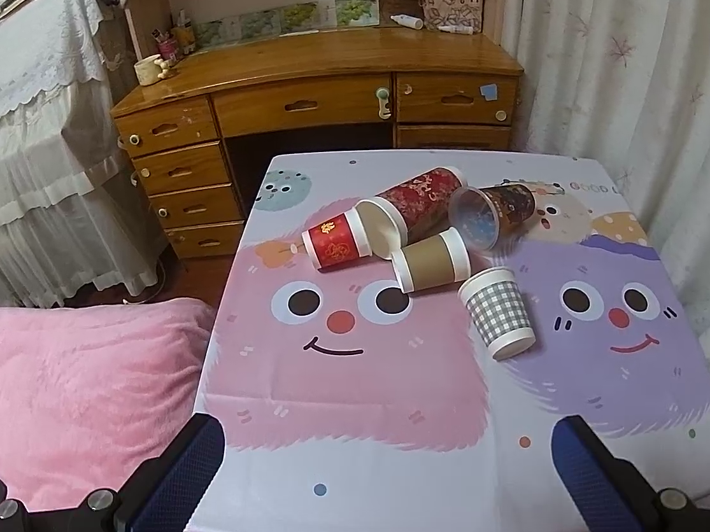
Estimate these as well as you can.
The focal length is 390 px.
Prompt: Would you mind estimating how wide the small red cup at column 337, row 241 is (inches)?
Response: The small red cup at column 337, row 241: about 3.4 in.

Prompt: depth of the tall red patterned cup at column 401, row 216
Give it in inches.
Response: The depth is 21.6 in.

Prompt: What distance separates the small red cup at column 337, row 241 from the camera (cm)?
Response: Depth: 55.2 cm.

